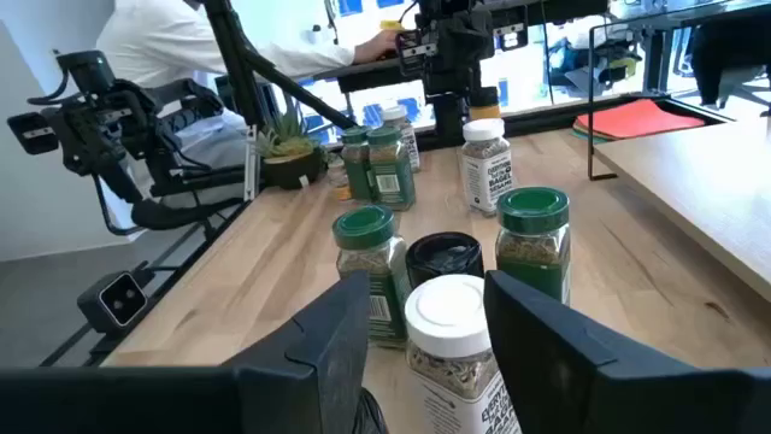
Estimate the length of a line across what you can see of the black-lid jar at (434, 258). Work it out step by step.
Real size ≈ 4.3 cm
Edge pixels: (407, 264), (481, 250)
Size in the image = √((481 - 407)² + (264 - 250)²) = 75 px
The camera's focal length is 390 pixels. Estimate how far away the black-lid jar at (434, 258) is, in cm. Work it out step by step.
Distance from the camera = focal length × real size / size in the image = 390 × 4.3 / 75 = 22.4 cm
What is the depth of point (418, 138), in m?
0.747
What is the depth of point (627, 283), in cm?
32.2
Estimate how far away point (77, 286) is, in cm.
220.2
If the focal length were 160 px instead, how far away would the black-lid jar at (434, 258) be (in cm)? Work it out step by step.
Distance from the camera = focal length × real size / size in the image = 160 × 4.3 / 75 = 9.2 cm
